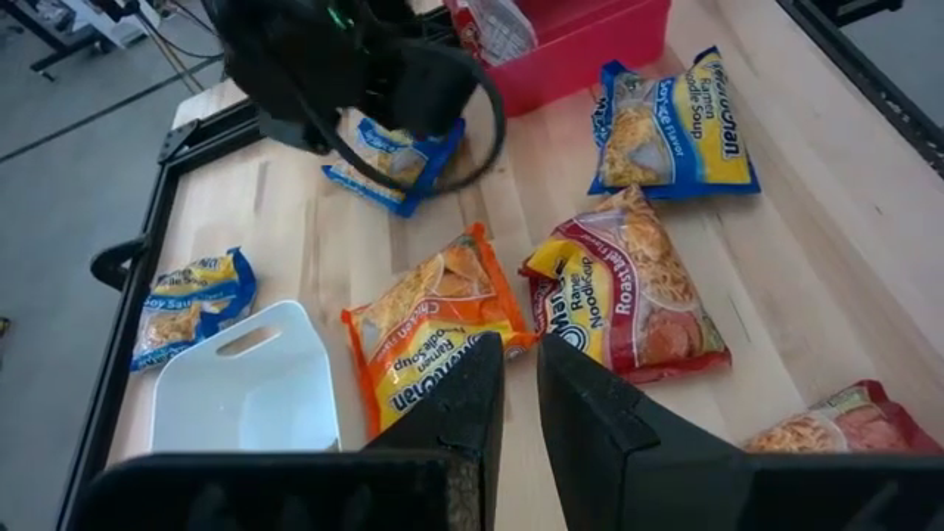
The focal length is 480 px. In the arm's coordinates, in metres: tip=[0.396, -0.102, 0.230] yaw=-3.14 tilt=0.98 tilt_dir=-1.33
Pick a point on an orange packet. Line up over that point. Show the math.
Orange packet: pixel (428, 328)
Spot straight below the gripper: (619, 497)
Offset right in the image: about -0.114 m
Offset up in the image: about 0.112 m
Image right, in the arm's axes = (cos(yaw), sin(yaw)) = (cos(-3.14), sin(-3.14)) = (-1.000, -0.002)
Image up, in the arm's axes = (-sin(yaw), cos(yaw)) = (0.002, -1.000)
Move = offset right * image right + offset up * image up = -0.114 * (-1.000, -0.002) + 0.112 * (0.002, -1.000) = (0.114, -0.112) m
Target = tip + move = (0.396, -0.102) + (0.114, -0.112) = (0.510, -0.214) m
Distance to move = sqrt(0.114^2 + (-0.112)^2) = 0.160 m
Lined up before the move (within 0.02 m)? 0.160 >= 0.02, so no
